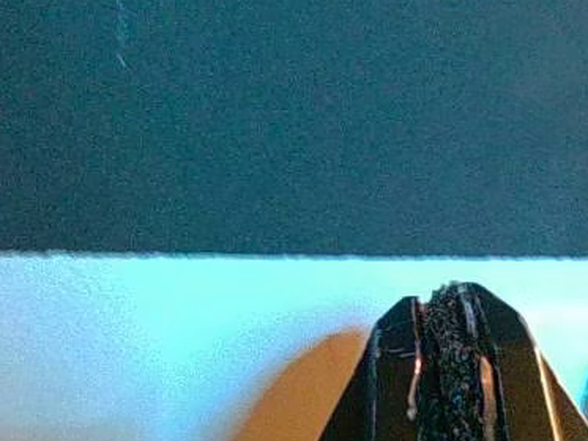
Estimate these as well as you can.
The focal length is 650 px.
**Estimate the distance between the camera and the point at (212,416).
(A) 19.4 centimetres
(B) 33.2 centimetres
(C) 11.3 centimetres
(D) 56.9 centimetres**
C

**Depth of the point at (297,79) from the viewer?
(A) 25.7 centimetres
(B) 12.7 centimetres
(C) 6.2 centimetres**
B

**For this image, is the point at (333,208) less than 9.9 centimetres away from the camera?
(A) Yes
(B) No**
B

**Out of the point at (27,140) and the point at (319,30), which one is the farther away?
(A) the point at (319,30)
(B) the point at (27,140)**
A

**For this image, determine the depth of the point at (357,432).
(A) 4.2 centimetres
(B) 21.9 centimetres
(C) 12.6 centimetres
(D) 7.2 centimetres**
D

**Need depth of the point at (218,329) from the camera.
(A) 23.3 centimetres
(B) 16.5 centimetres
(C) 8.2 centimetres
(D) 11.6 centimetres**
D

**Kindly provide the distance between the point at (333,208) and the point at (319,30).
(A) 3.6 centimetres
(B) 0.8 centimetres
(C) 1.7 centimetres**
A

